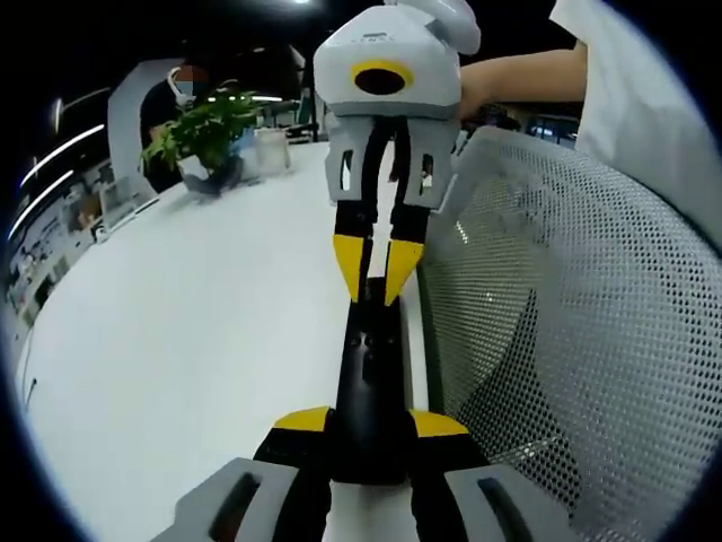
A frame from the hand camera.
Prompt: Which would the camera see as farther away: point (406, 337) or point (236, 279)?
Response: point (236, 279)

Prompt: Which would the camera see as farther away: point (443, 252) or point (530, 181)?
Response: point (443, 252)

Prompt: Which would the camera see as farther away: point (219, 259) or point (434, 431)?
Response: point (219, 259)

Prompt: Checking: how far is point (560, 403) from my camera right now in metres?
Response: 0.107 meters

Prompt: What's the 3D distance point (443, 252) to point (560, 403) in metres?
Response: 0.188 meters

